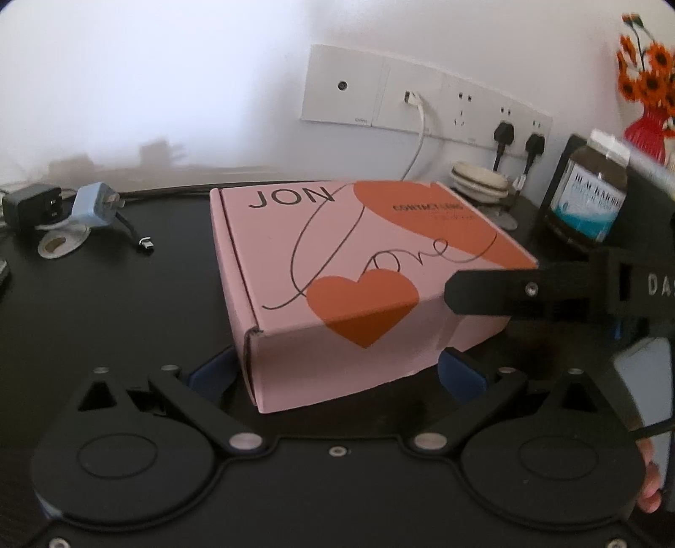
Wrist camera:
Of the pair the surface at (477, 241) and the surface at (173, 163), the one farther out is the surface at (173, 163).
Looking through the camera, the surface at (477, 232) is about 18.3 centimeters away.
From the camera's viewpoint, the closer of the surface at (182, 164) and the surface at (325, 222) is the surface at (325, 222).
Along the camera's viewing axis, the surface at (400, 224) is 17.1 centimeters out.
Seen from the camera, the surface at (296, 313) lies at a depth of 10.9 centimeters.
